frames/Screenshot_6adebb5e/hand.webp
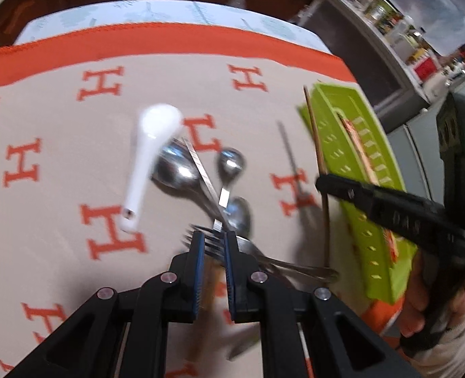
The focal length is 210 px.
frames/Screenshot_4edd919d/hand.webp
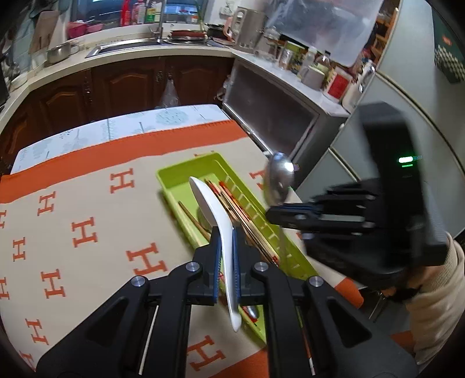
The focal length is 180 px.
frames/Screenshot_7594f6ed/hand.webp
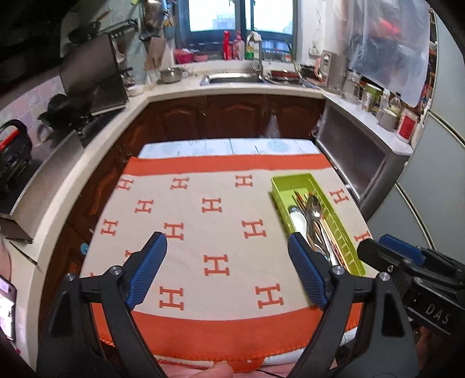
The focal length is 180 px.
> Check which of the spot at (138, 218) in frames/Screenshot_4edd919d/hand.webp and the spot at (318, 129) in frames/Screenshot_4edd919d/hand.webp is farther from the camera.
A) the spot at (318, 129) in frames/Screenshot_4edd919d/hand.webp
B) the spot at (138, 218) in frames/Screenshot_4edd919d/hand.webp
A) the spot at (318, 129) in frames/Screenshot_4edd919d/hand.webp
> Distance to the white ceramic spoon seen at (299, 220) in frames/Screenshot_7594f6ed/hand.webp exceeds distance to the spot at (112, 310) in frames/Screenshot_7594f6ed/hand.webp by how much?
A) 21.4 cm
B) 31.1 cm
B) 31.1 cm
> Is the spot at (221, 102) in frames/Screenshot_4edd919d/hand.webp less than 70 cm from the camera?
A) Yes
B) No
B) No
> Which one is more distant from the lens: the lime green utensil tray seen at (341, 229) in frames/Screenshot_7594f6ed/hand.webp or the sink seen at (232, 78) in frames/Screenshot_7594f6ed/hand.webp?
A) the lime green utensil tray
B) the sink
B) the sink
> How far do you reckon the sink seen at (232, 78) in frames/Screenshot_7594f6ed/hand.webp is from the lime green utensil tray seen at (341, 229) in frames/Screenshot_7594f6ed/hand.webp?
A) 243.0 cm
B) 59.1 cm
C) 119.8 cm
C) 119.8 cm
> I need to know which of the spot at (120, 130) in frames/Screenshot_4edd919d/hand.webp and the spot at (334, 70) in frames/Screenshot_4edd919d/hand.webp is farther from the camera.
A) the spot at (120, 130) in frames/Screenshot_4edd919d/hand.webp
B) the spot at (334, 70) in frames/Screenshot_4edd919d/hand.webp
B) the spot at (334, 70) in frames/Screenshot_4edd919d/hand.webp
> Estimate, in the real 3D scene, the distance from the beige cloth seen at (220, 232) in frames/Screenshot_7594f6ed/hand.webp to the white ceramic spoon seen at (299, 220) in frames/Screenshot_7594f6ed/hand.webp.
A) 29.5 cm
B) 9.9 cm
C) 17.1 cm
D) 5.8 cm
C) 17.1 cm
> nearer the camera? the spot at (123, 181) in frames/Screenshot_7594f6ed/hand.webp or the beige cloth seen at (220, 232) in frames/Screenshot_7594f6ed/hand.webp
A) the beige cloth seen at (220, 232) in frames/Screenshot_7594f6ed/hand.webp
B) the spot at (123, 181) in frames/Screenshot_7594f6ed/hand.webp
A) the beige cloth seen at (220, 232) in frames/Screenshot_7594f6ed/hand.webp
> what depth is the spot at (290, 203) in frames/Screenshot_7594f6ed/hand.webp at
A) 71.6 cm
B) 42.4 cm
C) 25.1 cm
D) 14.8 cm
B) 42.4 cm
